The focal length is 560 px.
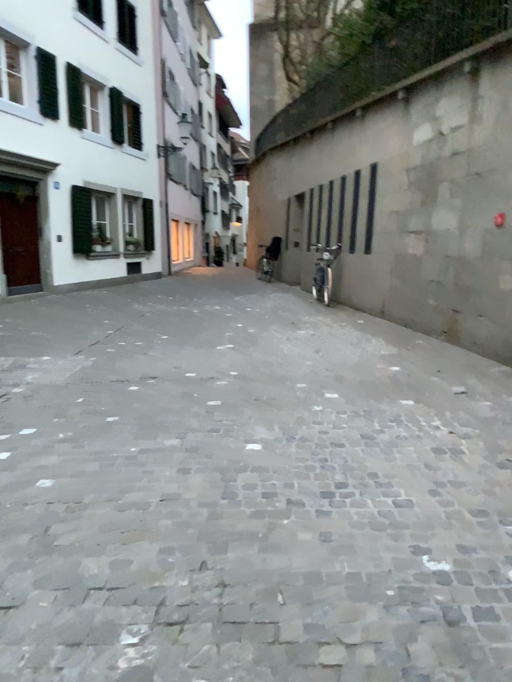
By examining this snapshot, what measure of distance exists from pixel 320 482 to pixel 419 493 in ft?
1.62

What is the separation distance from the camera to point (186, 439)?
3592 mm

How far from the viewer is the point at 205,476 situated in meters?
3.04

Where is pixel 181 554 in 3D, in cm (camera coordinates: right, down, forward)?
(-30, 91, 231)

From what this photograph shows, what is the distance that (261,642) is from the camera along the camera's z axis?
1.79m

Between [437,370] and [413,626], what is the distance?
330cm

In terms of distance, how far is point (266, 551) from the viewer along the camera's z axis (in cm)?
230

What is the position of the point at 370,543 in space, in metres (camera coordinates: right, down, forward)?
(0.48, 0.87, 2.32)

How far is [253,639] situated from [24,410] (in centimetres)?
310

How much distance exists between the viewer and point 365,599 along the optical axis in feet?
6.49

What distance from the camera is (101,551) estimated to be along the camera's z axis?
7.72 feet

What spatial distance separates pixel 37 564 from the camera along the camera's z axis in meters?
2.28

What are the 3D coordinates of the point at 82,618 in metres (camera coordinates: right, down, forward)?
(-0.60, 0.99, 1.94)

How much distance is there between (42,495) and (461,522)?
206 centimetres

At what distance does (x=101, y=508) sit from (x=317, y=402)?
1962 mm

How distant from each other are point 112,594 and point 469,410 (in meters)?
2.73

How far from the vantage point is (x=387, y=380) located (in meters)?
4.67

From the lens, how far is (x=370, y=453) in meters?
3.27
